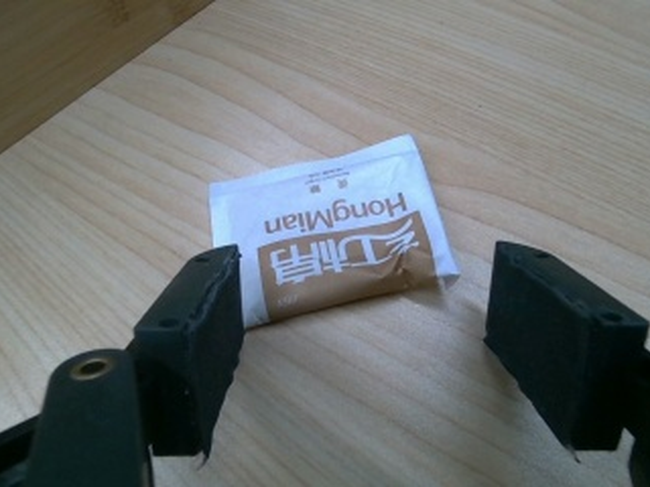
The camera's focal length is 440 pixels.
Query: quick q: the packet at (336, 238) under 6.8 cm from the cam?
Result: no
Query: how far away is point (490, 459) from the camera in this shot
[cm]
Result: 9.2 cm
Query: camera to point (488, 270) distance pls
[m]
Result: 0.115 m
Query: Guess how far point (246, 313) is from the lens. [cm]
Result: 11.0 cm
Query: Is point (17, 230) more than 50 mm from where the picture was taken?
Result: yes
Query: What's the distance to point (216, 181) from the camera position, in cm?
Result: 13.5 cm
